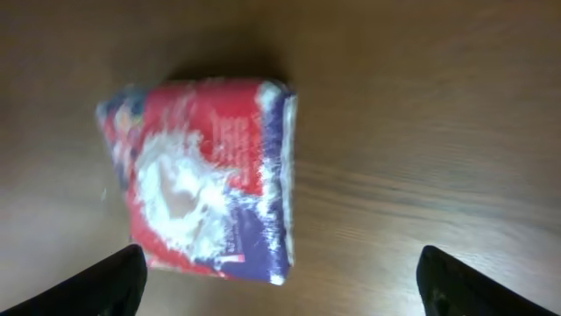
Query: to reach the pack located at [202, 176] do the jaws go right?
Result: nope
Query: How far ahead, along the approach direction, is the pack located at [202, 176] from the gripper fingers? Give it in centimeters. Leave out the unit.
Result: 7.2
